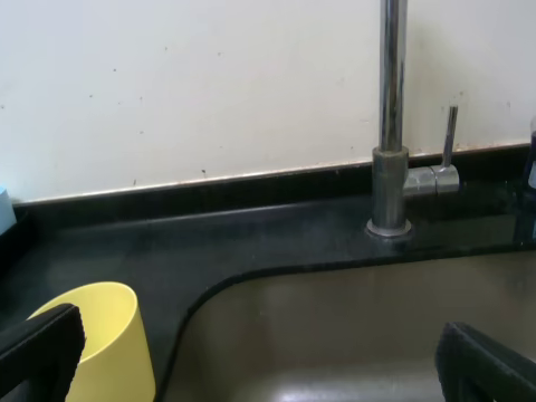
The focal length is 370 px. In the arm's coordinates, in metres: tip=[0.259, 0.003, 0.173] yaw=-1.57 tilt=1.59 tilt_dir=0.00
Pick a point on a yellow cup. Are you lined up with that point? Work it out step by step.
Yellow cup: at (113, 379)
Where the gripper would land if it went straight down: below the picture
Offset right in the picture ~ -0.106 m
Offset up in the picture ~ 0.071 m
Picture right, in the arm's axes = (cos(yaw), sin(yaw)) = (cos(-1.57), sin(-1.57)) = (0.001, -1.000)
Picture up, in the arm's axes = (-sin(yaw), cos(yaw)) = (1.000, 0.001)
Move = offset right * picture right + offset up * picture up = -0.106 * (0.001, -1.000) + 0.071 * (1.000, 0.001) = (0.071, 0.106) m
Goal = tip + move = (0.259, 0.003) + (0.071, 0.106) = (0.330, 0.109) m
Distance to move = sqrt(0.071**2 + 0.106**2) = 0.128 m
Lined up (within 0.02 m)? 0.128 >= 0.02, so no
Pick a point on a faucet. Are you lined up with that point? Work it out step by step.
Faucet: at (401, 182)
Where the gripper would land if it went straight down: below the picture
Offset right in the picture ~ 0.129 m
Offset up in the picture ~ 0.289 m
Picture right, in the arm's axes = (cos(yaw), sin(yaw)) = (cos(-1.57), sin(-1.57)) = (0.001, -1.000)
Picture up, in the arm's axes = (-sin(yaw), cos(yaw)) = (1.000, 0.001)
Move = offset right * picture right + offset up * picture up = 0.129 * (0.001, -1.000) + 0.289 * (1.000, 0.001) = (0.289, -0.129) m
Goal = tip + move = (0.259, 0.003) + (0.289, -0.129) = (0.548, -0.126) m
Distance to move = sqrt(0.289**2 + (-0.129)**2) = 0.316 m
Lined up (within 0.02 m)? 0.316 >= 0.02, so no
